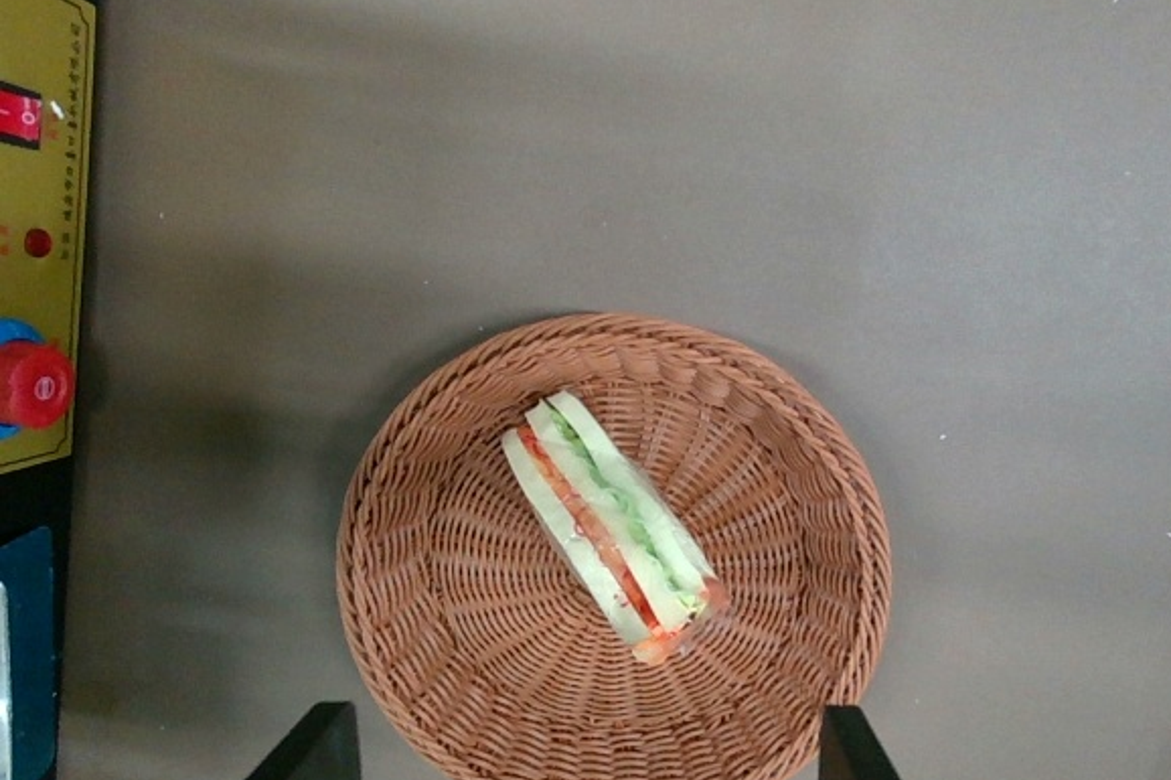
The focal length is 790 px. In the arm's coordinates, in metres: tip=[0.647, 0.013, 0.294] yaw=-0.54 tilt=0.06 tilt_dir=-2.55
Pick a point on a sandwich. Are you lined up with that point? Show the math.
Sandwich: at (608, 519)
Spot straight below the gripper: (639, 465)
Error right in the image ≈ -0.013 m
Error up in the image ≈ -0.017 m
Image right, in the arm's axes = (cos(yaw), sin(yaw)) = (cos(-0.54), sin(-0.54)) = (0.858, -0.514)
Image up, in the arm's axes = (-sin(yaw), cos(yaw)) = (0.514, 0.858)
Move = error right × image right + error up × image up = -0.013 × (0.858, -0.514) + (-0.017) × (0.514, 0.858) = (-0.020, -0.008) m
New position = tip + move = (0.647, 0.013) + (-0.020, -0.008) = (0.627, 0.005) m
Length of the move = √((-0.020)² + (-0.008)²) = 0.022 m
Lined up (within 0.02 m)? 0.022 ≥ 0.02, so no
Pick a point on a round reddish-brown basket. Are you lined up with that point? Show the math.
Round reddish-brown basket: at (446, 637)
Spot straight below the gripper: (639, 465)
Error right in the image ≈ -0.119 m
Error up in the image ≈ -0.115 m
Image right, in the arm's axes = (cos(yaw), sin(yaw)) = (cos(-0.54), sin(-0.54)) = (0.858, -0.514)
Image up, in the arm's axes = (-sin(yaw), cos(yaw)) = (0.514, 0.858)
Move = error right × image right + error up × image up = -0.119 × (0.858, -0.514) + (-0.115) × (0.514, 0.858) = (-0.161, -0.038) m
New position = tip + move = (0.647, 0.013) + (-0.161, -0.038) = (0.486, -0.025) m
Length of the move = √((-0.161)² + (-0.038)²) = 0.165 m
Lined up (within 0.02 m)? 0.165 ≥ 0.02, so no
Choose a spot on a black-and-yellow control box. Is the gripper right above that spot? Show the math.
Black-and-yellow control box: at (37, 211)
Spot straight below the gripper: (639, 465)
Error right in the image ≈ -0.284 m
Error up in the image ≈ 0.126 m
Image right, in the arm's axes = (cos(yaw), sin(yaw)) = (cos(-0.54), sin(-0.54)) = (0.858, -0.514)
Image up, in the arm's axes = (-sin(yaw), cos(yaw)) = (0.514, 0.858)
Move = error right × image right + error up × image up = -0.284 × (0.858, -0.514) + 0.126 × (0.514, 0.858) = (-0.179, 0.254) m
New position = tip + move = (0.647, 0.013) + (-0.179, 0.254) = (0.468, 0.267) m
Length of the move = √((-0.179)² + 0.254²) = 0.311 m
Lined up (within 0.02 m)? 0.311 ≥ 0.02, so no
